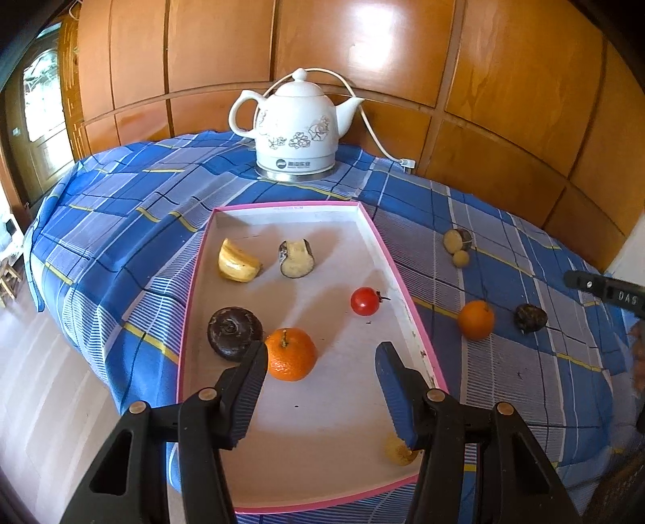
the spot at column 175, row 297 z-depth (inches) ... 8.1
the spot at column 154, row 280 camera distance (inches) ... 9.1
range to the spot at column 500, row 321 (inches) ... 9.6
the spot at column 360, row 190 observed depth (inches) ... 15.4
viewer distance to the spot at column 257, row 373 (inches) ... 3.9
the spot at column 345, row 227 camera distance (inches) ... 12.3
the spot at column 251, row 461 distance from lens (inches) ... 5.3
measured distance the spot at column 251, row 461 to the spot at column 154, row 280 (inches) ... 8.2
